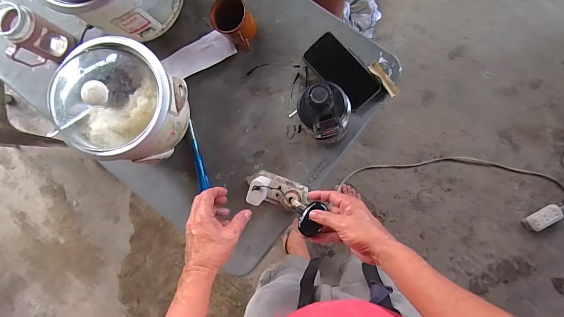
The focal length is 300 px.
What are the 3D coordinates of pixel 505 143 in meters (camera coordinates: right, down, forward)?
(1.011, -0.066, 1.373)

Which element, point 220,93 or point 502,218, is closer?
point 220,93

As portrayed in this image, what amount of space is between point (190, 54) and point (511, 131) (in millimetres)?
1420

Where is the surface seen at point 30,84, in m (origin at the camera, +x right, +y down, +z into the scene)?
(-0.680, -0.200, 0.824)

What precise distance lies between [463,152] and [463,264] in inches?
19.57

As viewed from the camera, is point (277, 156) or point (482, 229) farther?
point (482, 229)

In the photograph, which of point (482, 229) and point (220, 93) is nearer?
point (220, 93)

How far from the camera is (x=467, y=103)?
1.443 meters

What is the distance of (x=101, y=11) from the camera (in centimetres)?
58.6

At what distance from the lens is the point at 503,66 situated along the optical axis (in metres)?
1.430

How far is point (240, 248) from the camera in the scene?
2.298 ft

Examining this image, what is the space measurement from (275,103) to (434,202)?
1015 millimetres

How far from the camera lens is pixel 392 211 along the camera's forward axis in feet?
4.555

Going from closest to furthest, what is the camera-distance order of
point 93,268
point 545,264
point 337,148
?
point 337,148, point 545,264, point 93,268

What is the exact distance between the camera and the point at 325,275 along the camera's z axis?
1.369 meters

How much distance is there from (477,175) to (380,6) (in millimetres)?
895

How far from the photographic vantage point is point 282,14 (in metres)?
0.710

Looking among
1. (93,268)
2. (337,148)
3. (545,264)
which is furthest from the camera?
(93,268)

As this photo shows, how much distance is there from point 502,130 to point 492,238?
0.487 m

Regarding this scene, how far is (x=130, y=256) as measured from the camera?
1.559 meters

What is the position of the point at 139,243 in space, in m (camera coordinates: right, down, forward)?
(-0.722, 0.429, 1.539)

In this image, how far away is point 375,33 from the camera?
144.1 cm

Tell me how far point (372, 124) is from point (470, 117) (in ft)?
1.443
